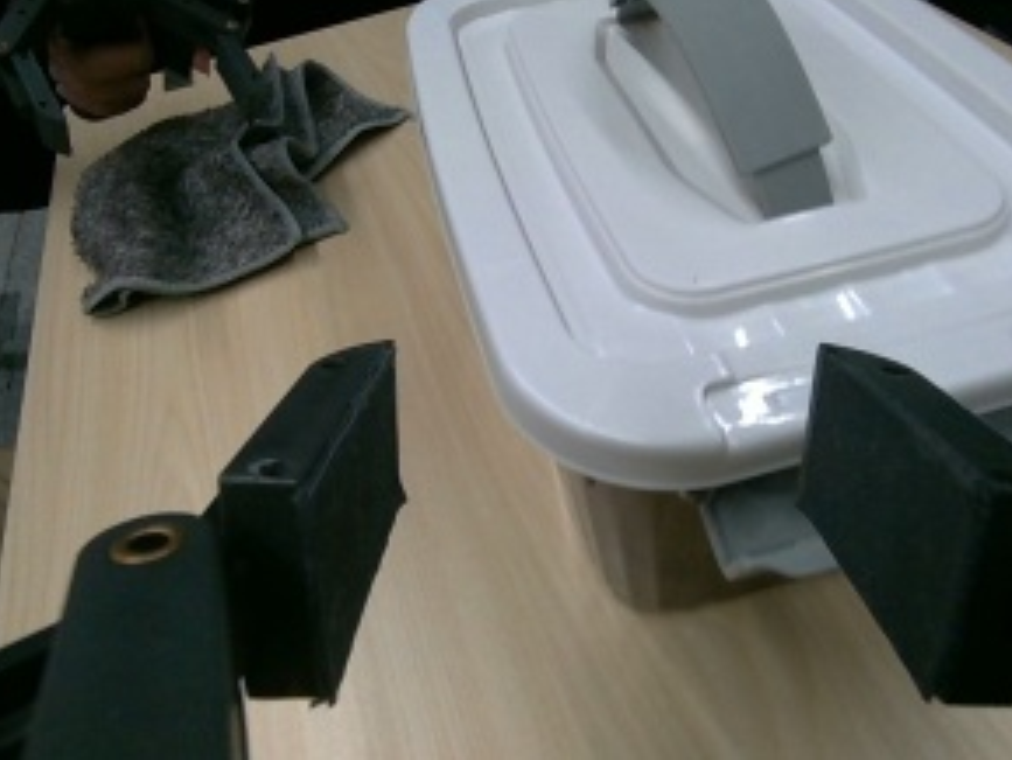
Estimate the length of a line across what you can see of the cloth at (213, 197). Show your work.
True size ≈ 20.6 cm
Endpoints: (92, 267), (381, 102)
Size in pixels = √((381 − 92)² + (267 − 102)²) = 333 px
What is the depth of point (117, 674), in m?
0.05
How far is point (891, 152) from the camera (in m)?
0.20
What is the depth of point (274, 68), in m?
0.46
